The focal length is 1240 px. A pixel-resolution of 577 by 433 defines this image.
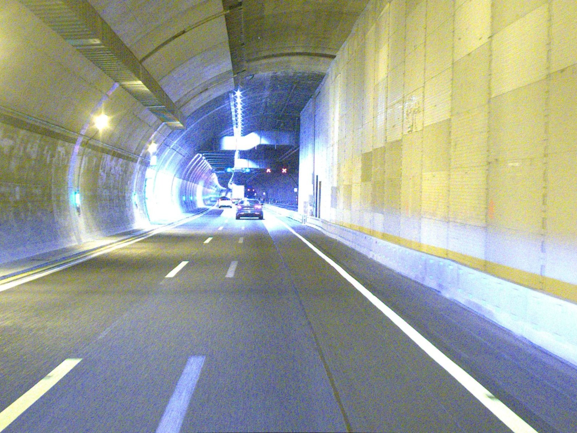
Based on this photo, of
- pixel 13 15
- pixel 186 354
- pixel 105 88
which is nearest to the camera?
pixel 186 354

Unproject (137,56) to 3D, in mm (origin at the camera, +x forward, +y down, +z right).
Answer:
(33553, -4320, -4108)

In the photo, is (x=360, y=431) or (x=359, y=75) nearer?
(x=360, y=431)

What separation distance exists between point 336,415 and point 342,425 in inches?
12.4

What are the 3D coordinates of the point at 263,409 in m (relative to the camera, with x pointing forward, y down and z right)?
(8.95, 1.38, -0.18)

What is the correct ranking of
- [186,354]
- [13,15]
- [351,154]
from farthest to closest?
[351,154], [13,15], [186,354]

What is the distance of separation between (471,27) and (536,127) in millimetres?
6303

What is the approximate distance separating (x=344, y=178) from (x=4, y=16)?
38.0m

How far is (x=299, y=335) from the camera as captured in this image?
13.8 m

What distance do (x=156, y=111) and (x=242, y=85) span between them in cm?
1393

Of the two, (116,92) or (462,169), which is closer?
(462,169)

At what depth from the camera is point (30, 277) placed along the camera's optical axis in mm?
23176

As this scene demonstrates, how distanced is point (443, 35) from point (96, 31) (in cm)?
750

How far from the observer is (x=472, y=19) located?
23.0 m

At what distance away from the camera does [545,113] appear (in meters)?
16.6

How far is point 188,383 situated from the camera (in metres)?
10.1

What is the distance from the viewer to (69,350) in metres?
12.3

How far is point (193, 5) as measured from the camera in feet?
109

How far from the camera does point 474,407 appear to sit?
912 cm

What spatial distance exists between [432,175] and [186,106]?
29.2 m

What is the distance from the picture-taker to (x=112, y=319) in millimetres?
15472

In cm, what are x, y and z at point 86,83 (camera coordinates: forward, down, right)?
(3197, -342, -524)

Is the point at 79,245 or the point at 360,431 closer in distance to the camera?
the point at 360,431
